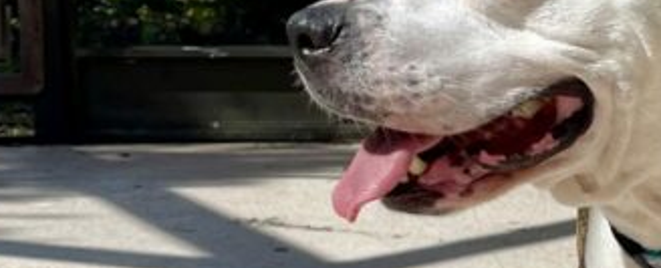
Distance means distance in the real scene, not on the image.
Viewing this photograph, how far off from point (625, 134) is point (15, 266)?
10.6 ft

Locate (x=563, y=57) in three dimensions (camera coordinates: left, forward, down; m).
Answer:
(-0.34, 2.28, -0.11)

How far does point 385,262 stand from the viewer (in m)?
5.18

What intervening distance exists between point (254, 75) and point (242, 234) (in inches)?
101

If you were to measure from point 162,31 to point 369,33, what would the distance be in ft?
19.8

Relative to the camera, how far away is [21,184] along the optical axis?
22.3 feet

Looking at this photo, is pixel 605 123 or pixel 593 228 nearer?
pixel 605 123

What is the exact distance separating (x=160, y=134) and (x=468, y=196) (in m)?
5.94

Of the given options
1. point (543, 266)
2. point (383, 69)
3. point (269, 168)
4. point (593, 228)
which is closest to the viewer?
point (383, 69)

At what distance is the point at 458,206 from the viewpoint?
2.36 metres

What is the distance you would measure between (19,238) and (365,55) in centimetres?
353

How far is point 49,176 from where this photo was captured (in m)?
7.00

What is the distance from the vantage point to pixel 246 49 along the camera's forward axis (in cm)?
814

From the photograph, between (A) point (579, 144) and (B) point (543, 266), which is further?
(B) point (543, 266)

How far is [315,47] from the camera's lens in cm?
233

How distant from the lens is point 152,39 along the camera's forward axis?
824 centimetres

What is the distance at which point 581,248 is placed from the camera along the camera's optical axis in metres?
3.02

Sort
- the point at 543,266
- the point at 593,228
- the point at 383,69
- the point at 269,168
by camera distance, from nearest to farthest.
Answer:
the point at 383,69
the point at 593,228
the point at 543,266
the point at 269,168

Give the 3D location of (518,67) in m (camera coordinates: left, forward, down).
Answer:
(-0.28, 2.28, -0.10)

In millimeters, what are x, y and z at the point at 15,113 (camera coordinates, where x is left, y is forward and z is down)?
(1646, 8264, -106)

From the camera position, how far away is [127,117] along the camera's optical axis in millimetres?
8214

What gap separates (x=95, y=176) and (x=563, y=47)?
490 cm

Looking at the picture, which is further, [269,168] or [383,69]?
[269,168]
